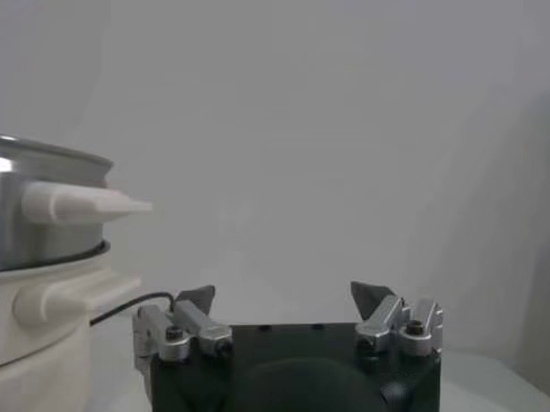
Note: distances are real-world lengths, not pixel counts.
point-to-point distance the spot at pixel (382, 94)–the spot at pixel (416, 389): 53 cm
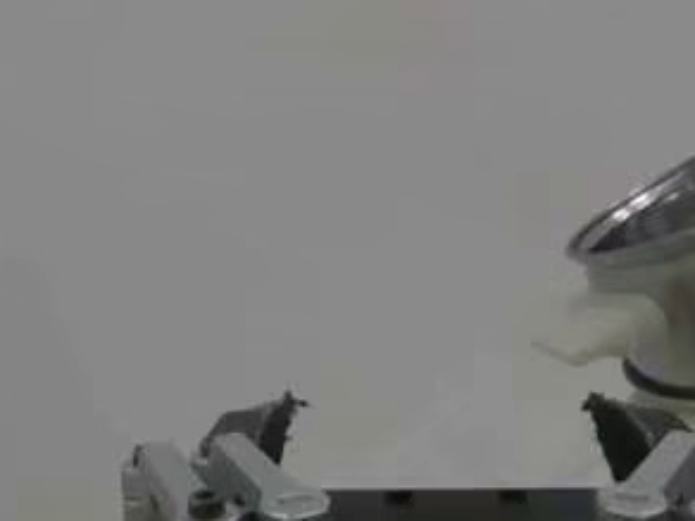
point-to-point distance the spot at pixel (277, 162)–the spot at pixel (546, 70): 24 cm
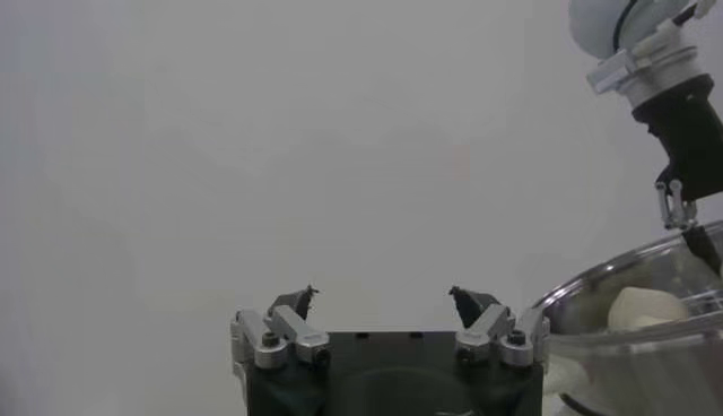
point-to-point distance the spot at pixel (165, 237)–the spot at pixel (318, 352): 60 cm
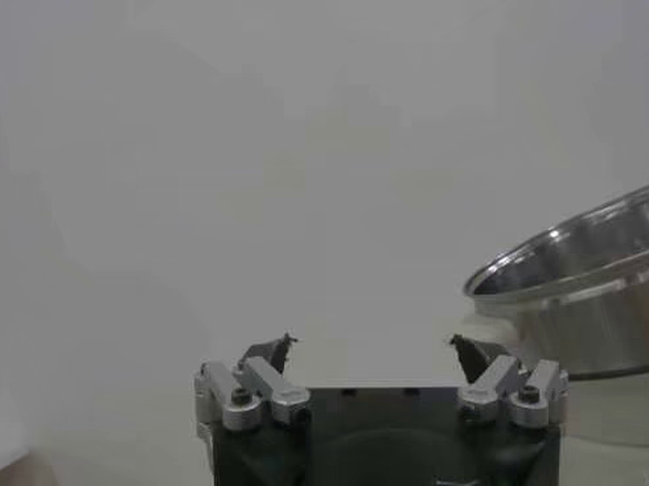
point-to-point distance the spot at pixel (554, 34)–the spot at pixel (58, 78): 73 cm
